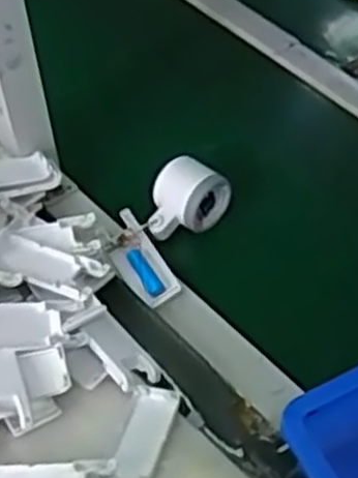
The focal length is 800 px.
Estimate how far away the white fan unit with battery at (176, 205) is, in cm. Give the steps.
Edge pixels: (204, 164), (132, 290)
Real size ~ 13.6 cm
Size in pixels = sqrt((204 - 132)**2 + (290 - 164)**2) = 145 px
Depth = focal length * real size / size in pixels = 800 * 13.6 / 145 = 75.0 cm
